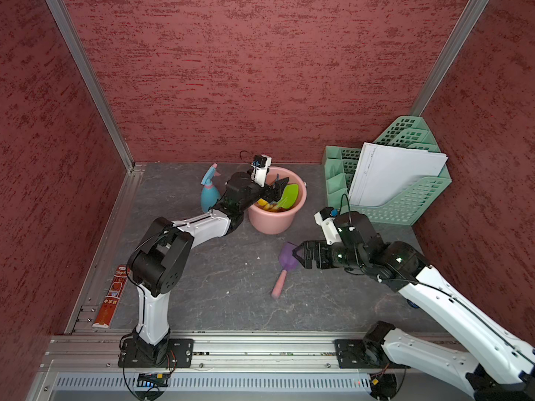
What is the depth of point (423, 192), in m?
0.89
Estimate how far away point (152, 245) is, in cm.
53.0
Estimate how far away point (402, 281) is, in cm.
47.2
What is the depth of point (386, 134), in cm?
110.1
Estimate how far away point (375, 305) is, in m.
0.85
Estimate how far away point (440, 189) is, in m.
0.86
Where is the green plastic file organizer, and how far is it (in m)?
(395, 180), 0.933 m
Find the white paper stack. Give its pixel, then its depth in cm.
(378, 173), 92.5 cm
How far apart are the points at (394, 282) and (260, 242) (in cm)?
54.4
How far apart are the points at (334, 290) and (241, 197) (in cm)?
45.8
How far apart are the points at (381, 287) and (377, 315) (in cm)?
9.7
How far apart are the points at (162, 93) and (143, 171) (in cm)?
39.7
